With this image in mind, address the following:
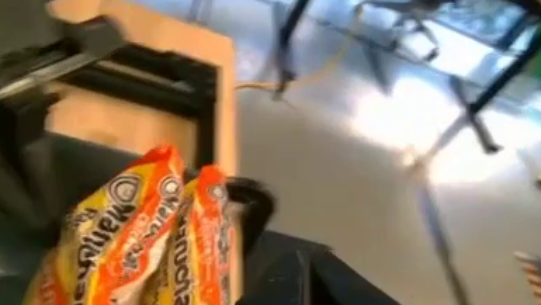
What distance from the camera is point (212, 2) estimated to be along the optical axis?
2587mm

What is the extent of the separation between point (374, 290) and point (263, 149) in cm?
179.0

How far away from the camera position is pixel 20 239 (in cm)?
31.0

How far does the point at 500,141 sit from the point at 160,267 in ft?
9.965

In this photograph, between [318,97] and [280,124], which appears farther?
[318,97]

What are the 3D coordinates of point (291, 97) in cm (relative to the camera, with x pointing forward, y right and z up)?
(223.0, 10.2, 26.0)

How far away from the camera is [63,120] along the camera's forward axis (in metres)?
0.403

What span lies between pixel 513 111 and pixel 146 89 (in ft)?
11.207

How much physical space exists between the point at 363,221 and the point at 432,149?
85.2cm

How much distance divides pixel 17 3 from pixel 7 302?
191mm

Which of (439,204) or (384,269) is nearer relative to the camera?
(384,269)

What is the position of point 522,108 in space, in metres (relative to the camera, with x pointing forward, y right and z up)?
(3.411, 1.864, 0.319)

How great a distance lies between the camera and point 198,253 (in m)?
0.242

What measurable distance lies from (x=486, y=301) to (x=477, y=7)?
2608 mm

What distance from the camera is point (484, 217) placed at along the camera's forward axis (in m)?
2.206

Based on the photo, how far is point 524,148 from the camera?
294.9 centimetres

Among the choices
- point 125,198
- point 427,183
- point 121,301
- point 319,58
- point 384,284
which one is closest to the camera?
point 121,301

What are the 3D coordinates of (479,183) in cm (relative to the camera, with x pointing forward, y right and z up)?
(242.0, 111.3, -16.7)

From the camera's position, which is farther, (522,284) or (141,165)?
(522,284)

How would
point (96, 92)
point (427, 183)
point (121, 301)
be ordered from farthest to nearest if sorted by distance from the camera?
1. point (427, 183)
2. point (96, 92)
3. point (121, 301)

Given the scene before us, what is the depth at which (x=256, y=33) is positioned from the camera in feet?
8.331

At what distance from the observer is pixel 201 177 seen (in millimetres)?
281

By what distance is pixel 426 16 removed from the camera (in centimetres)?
341.5
